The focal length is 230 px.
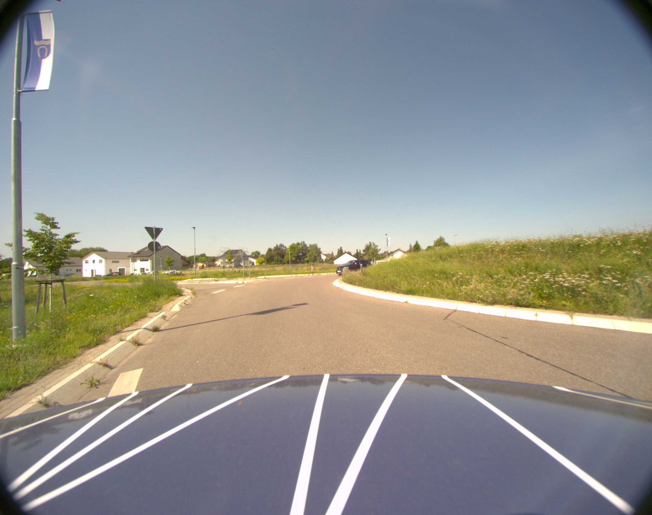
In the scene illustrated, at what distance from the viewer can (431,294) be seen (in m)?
7.56

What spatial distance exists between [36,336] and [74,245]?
302 inches

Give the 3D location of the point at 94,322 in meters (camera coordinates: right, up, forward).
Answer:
(-6.09, -1.62, 5.98)

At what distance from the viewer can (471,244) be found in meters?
12.7

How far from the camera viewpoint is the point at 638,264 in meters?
5.68

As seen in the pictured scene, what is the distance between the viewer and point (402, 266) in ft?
39.7

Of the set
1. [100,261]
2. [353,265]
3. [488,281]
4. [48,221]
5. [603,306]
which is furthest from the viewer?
[100,261]

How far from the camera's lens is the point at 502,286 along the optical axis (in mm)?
6409

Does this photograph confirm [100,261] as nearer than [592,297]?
No

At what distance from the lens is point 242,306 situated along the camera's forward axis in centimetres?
857

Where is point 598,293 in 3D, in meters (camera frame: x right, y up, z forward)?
(5.79, -0.71, 4.89)

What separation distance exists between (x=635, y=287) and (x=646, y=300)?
75 cm

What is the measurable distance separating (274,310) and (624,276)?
9.27 m

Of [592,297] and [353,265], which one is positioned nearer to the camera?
[592,297]

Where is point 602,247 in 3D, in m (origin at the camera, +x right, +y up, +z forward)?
(9.13, 0.40, 7.59)

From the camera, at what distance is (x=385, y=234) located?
40.7 meters

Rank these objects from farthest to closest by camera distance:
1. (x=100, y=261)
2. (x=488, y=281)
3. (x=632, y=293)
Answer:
1. (x=100, y=261)
2. (x=488, y=281)
3. (x=632, y=293)

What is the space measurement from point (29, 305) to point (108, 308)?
48.4ft

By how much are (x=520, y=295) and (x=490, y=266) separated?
10.3ft

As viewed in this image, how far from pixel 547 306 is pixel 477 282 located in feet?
5.86

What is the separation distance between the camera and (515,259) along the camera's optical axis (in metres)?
9.96

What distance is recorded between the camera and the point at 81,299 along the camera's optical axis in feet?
43.3

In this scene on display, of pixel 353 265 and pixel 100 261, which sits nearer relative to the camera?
pixel 353 265
